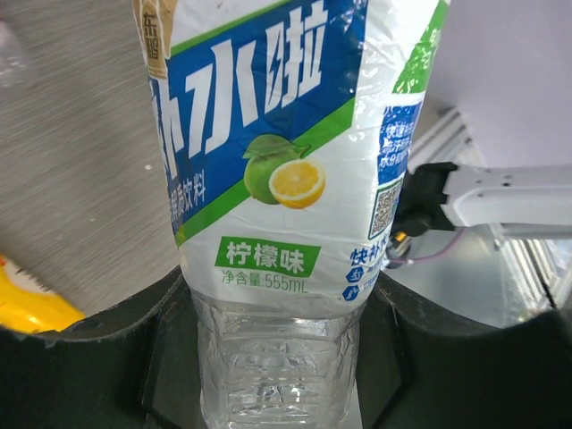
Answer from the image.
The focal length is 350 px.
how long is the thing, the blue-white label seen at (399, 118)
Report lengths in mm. 15
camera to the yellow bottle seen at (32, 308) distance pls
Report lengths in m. 0.287
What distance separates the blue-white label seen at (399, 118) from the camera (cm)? 6.7
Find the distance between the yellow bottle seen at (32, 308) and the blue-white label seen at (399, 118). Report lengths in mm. 333
